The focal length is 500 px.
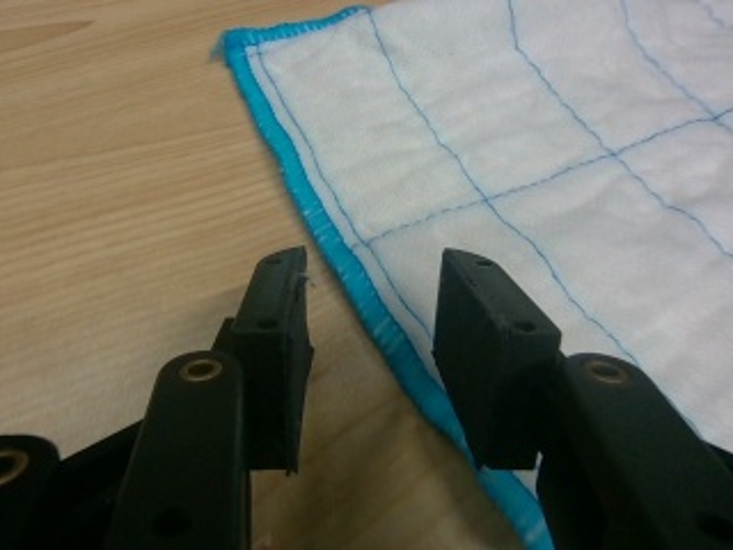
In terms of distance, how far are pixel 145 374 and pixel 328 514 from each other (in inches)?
1.95

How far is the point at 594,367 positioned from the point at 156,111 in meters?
0.137

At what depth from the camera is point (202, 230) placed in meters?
0.127

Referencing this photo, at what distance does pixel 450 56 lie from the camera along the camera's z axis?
177 millimetres

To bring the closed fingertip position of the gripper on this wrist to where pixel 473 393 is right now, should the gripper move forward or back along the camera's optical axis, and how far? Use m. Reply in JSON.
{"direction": "back", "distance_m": 0.031}

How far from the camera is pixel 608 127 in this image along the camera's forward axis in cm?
16.7

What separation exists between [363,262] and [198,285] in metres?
0.042

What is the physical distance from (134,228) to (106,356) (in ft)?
0.116

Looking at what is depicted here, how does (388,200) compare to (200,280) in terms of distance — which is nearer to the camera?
(200,280)

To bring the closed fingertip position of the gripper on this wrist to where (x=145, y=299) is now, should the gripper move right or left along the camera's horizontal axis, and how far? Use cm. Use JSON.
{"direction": "left", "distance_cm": 5.4}

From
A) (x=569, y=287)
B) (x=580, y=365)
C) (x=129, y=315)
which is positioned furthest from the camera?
(x=569, y=287)

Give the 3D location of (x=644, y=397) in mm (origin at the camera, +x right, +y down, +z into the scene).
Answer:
(35, 16, 65)

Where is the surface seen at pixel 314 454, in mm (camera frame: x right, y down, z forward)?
(-11, 38, 103)

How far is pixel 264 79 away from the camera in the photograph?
0.524 ft

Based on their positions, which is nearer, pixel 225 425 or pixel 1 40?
pixel 225 425

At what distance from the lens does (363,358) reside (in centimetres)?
11.6

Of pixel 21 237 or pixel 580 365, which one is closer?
pixel 580 365

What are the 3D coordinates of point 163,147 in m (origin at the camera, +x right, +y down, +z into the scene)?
(-0.059, -0.037, 0.140)

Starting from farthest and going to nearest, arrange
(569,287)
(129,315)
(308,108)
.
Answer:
1. (308,108)
2. (569,287)
3. (129,315)

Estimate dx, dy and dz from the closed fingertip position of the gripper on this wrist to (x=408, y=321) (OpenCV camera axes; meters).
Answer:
(0.009, 0.009, 0.010)

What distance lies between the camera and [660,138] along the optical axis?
0.168 meters

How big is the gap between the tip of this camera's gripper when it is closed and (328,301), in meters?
0.015

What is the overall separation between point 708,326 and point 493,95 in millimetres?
93

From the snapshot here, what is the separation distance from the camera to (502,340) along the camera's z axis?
7.3cm

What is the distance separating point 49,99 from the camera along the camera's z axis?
144mm

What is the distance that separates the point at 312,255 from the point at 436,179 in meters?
0.045

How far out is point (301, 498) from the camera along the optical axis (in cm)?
9.8
